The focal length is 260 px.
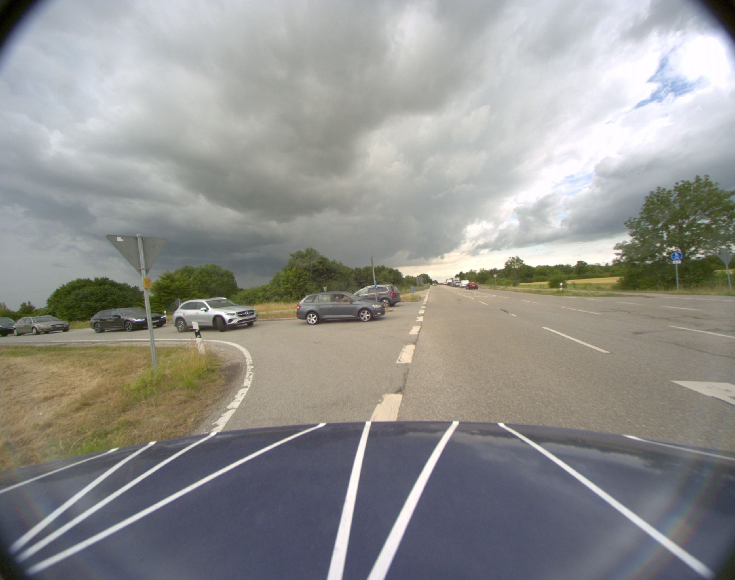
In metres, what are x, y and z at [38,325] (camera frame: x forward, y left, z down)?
(19.43, 24.90, 2.49)

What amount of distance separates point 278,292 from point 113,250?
3698 cm

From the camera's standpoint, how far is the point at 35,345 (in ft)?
46.1

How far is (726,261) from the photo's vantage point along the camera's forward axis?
61.2ft

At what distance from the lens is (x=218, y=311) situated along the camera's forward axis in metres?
12.1

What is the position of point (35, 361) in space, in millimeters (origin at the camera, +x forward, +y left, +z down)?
(9311, 12017, 2469)

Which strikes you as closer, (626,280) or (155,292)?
(626,280)

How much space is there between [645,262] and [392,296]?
24717 mm

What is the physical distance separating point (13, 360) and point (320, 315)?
1178 centimetres

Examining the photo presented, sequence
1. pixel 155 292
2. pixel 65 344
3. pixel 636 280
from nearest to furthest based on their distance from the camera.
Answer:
pixel 65 344
pixel 636 280
pixel 155 292

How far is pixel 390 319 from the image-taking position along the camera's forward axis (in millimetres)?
13015

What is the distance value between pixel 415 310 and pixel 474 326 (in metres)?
6.89

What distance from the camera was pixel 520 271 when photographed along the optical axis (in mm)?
54156

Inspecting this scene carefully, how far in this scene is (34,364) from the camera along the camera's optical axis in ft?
29.3

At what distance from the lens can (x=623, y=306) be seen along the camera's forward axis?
13.0m

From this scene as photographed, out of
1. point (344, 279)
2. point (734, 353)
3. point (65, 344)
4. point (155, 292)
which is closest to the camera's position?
point (734, 353)

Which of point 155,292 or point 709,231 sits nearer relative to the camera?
point 709,231

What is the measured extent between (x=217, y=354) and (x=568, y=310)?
15.0 meters

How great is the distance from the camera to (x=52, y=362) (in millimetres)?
8686

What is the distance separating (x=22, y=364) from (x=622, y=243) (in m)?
38.1

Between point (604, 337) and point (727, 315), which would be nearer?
point (604, 337)

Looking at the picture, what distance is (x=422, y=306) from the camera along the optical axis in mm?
18818

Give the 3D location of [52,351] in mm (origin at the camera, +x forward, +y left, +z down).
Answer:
(11078, 13575, 2511)
